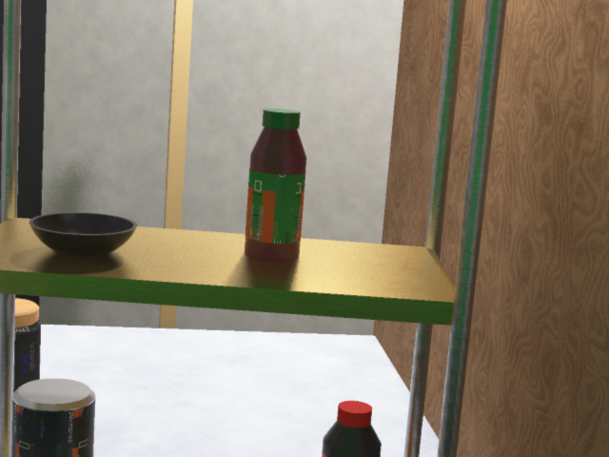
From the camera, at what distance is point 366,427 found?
0.930 meters

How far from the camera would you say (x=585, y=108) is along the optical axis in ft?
2.720

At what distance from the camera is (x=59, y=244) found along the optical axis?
811mm

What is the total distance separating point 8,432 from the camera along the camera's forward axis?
38.80 inches

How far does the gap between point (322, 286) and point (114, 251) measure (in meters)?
0.175

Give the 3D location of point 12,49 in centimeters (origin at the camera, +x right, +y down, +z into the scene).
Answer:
(-24.9, -15.2, 91.3)

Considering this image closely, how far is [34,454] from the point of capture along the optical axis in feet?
2.780

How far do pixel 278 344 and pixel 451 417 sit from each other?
2.302 ft

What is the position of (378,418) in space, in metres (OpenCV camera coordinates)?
(0.085, 0.219, 1.241)

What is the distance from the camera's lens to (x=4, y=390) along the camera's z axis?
0.975 metres

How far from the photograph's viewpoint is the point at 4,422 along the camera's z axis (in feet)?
3.221

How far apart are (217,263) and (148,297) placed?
0.081 metres

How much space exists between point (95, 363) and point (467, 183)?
72.6cm

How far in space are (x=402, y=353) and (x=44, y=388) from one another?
608 mm

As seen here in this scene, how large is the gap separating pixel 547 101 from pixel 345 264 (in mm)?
222

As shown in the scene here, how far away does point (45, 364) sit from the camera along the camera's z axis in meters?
1.331

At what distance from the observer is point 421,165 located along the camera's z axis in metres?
1.329

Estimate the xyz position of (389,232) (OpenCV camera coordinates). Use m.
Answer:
(0.117, 0.006, 1.486)
